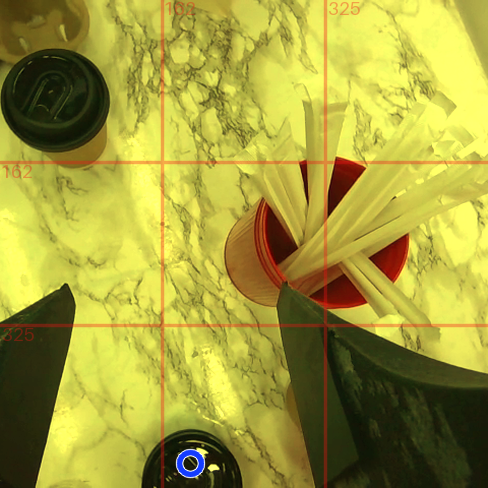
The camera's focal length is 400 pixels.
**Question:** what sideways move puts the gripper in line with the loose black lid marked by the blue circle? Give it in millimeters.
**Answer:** Right: 6 mm.

